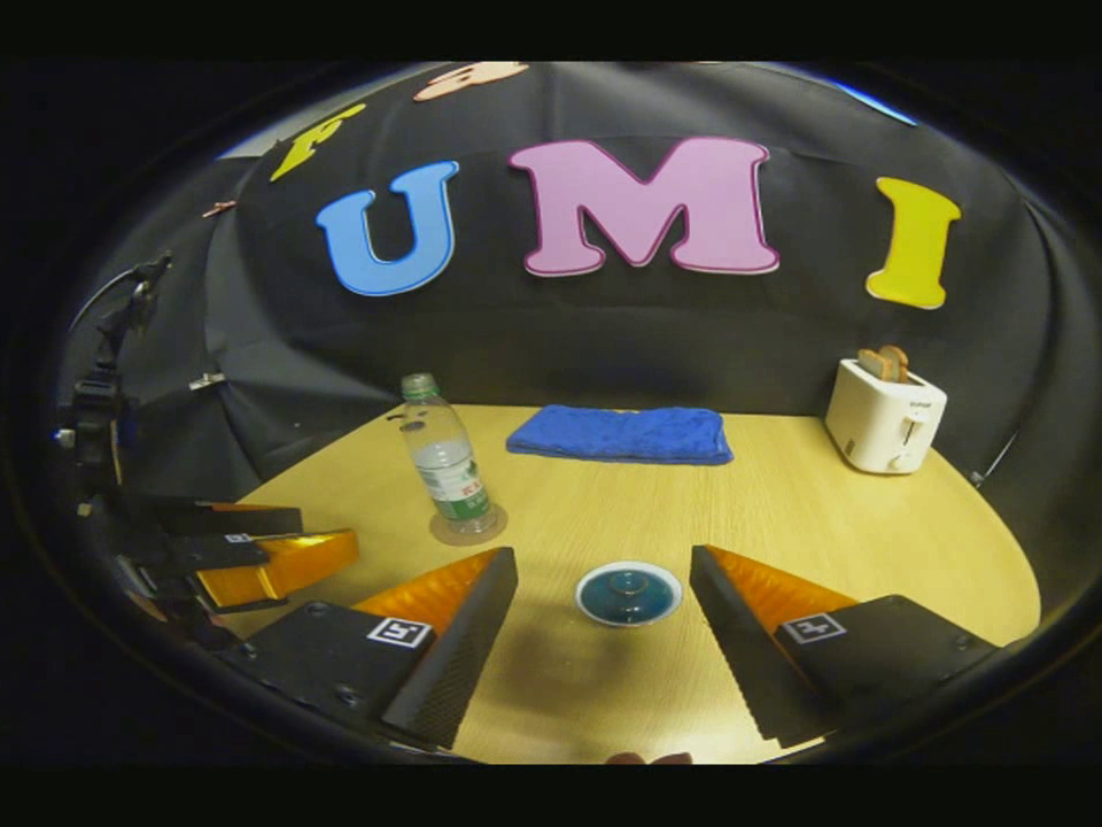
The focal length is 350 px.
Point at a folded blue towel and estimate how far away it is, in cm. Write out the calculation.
Position in the image: (621, 435)
Opposite edges: (513, 432), (726, 438)
Span in the image = √((726 - 513)² + (438 - 432)²) = 213 px
Actual span ≈ 33.9 cm
Distance from the camera = focal length · actual span / span in the image = 350 · 33.9 / 213 = 55.7 cm
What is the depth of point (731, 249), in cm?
36.6
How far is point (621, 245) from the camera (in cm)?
39.8
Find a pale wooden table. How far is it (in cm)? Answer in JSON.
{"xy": [839, 517], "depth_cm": 33.7}
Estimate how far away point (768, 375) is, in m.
0.498
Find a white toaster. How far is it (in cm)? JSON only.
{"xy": [885, 426], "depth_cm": 34.9}
